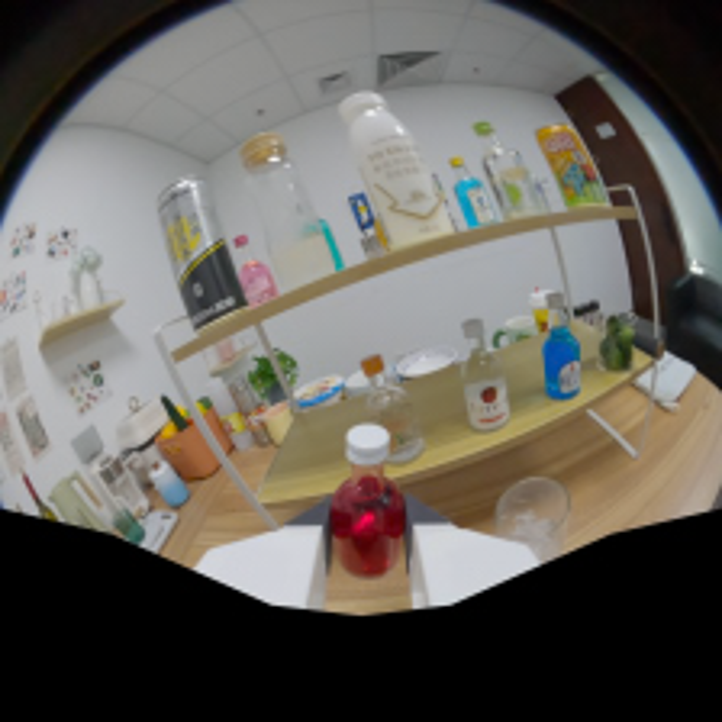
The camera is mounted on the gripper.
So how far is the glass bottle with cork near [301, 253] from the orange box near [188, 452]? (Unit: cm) 65.6
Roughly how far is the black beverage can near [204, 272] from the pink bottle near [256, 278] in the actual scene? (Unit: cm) 11.6
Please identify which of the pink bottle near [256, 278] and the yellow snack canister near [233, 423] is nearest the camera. pink bottle
